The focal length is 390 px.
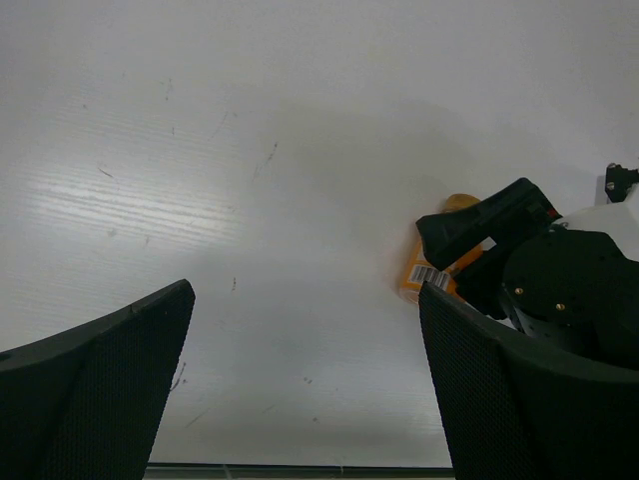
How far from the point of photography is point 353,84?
1.305 ft

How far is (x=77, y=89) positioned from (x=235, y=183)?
0.493 feet

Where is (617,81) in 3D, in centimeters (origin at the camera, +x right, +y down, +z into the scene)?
(38.7, -21.0, 50.4)

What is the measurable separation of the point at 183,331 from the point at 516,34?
0.507 m

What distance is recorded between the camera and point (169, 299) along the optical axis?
0.416 feet

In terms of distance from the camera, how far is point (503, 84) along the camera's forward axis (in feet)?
1.482

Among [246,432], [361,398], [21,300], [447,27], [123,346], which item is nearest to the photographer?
[123,346]

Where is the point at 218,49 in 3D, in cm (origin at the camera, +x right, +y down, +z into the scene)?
(-9.4, -17.9, 36.0)

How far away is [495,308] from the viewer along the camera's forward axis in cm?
32.3

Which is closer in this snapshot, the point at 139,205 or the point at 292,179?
the point at 139,205

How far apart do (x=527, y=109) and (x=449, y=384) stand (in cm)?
45.4

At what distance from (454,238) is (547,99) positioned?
11.15 inches

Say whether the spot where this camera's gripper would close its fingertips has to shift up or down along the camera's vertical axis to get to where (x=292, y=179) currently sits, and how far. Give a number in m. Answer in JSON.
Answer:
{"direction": "up", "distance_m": 0.078}

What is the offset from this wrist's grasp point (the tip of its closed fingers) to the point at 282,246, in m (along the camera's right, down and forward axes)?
(-0.030, -0.014, 0.226)

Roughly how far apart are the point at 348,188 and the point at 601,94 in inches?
14.62

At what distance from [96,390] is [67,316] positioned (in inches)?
11.30

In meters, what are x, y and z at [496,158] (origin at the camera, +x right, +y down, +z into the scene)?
(0.203, -0.098, 0.448)

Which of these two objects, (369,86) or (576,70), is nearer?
(369,86)

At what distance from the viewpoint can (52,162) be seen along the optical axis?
0.321m

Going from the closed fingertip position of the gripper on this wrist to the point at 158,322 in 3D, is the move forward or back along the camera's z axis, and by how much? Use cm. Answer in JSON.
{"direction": "back", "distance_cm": 3.1}

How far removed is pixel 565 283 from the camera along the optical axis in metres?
0.197

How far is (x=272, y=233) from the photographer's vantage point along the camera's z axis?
0.373 m

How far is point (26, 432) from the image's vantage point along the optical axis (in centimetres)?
6.7

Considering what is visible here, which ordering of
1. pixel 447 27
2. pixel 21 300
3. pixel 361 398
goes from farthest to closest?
pixel 447 27
pixel 361 398
pixel 21 300

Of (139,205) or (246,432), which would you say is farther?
(246,432)

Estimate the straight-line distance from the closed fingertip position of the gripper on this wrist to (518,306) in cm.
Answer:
12.5

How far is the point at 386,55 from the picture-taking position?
1.341ft
